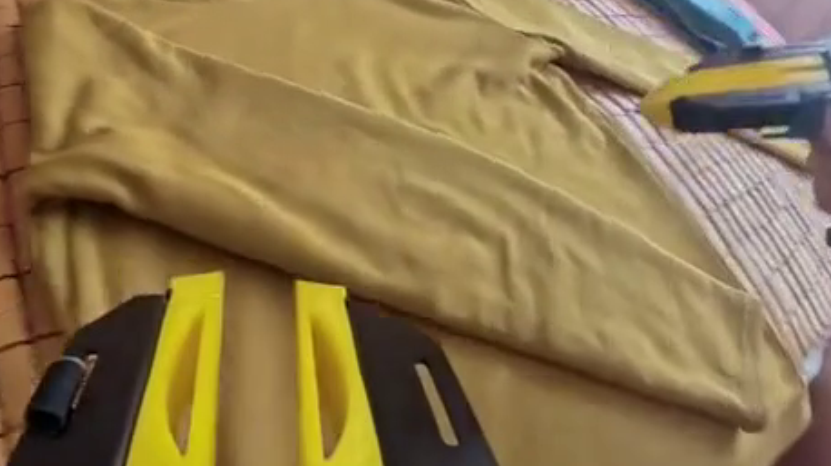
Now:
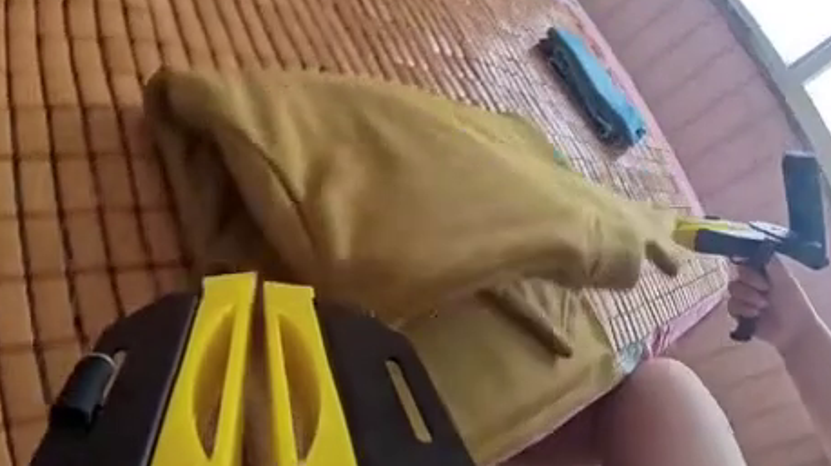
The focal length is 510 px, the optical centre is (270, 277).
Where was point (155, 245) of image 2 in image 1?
hidden
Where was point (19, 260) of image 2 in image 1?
out of view
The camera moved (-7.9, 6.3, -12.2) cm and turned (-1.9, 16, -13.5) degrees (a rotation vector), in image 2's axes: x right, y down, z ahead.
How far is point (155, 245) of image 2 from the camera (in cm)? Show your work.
Match in image 1: hidden, so can't triangulate
Depth ≈ 29.7 cm
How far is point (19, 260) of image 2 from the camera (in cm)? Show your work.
Match in image 1: out of view, so can't triangulate
Depth ≈ 25.7 cm
